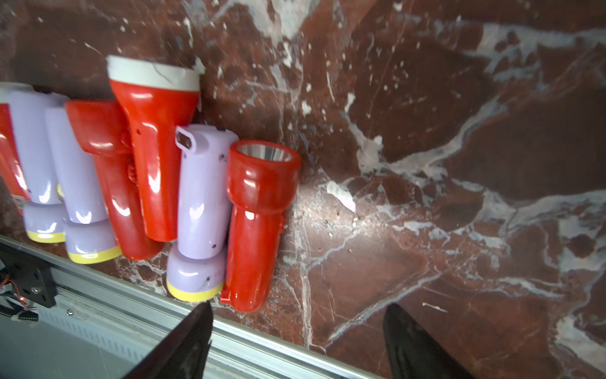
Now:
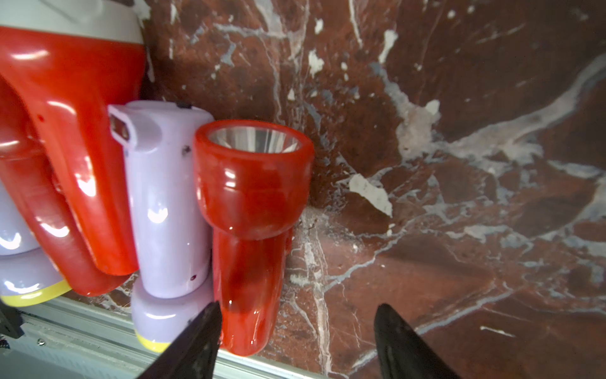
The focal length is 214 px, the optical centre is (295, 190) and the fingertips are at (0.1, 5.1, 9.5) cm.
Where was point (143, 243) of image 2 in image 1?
[185, 216]
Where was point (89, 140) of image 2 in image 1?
[161, 147]
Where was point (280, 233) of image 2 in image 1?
[277, 212]
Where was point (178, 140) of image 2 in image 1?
[218, 150]
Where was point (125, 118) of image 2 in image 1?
[189, 135]
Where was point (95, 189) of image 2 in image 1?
[159, 178]
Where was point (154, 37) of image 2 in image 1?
[205, 84]
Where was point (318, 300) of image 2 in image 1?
[303, 277]
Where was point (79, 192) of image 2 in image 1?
[148, 179]
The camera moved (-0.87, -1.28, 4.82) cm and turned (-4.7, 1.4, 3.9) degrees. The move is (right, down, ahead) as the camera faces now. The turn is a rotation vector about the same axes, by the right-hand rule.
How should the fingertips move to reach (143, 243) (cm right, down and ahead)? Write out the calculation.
Match in image 1: (185, 216)
Lens distortion: small
Corrected for the turn = (185, 216) rotated by (4.7, -1.4, -3.9) degrees = (181, 206)
Disparity in x = 181 - 143 = 38 px
Pixels from centre = 181 - 295 = -114 px
Depth = (focal length · move right - pixels from centre · move ahead) / disparity = (214 · (-0.87) - (-114) · 4.82) / 38 = (-186.18 - (-549.48)) / 38 = 363.3 / 38 = 9.6 cm
Right of the camera ≈ -6.8 cm
Down from the camera ≈ 2.2 cm
Offset = (right, down, depth) - fingertips = (-6.8, 2.2, 9.6) - (0.1, 5.1, 9.5) = (-6.9, -2.9, 0.1) cm
Would closing now pinch that exact spot? no
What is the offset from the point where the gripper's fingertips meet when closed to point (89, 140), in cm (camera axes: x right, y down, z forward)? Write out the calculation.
Match in image 1: (161, 147)
Lens distortion: small
Corrected for the turn = (161, 147) rotated by (4.7, -1.4, -3.9) degrees = (148, 137)
Disparity in x = 148 - 89 = 59 px
Pixels from centre = 148 - 295 = -147 px
Depth = (focal length · move right - pixels from centre · move ahead) / disparity = (214 · (-0.87) - (-147) · 4.82) / 59 = (-186.18 - (-708.54)) / 59 = 522.36 / 59 = 8.9 cm
Right of the camera ≈ -8.6 cm
Down from the camera ≈ -1.9 cm
Offset = (right, down, depth) - fingertips = (-8.6, -1.9, 8.9) - (0.1, 5.1, 9.5) = (-8.7, -7.0, -0.6) cm
Would closing now pinch that exact spot? no
